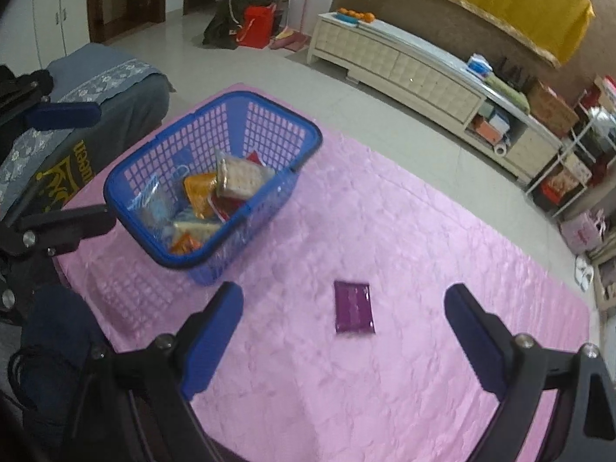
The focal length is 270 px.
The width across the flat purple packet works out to 2 inches.
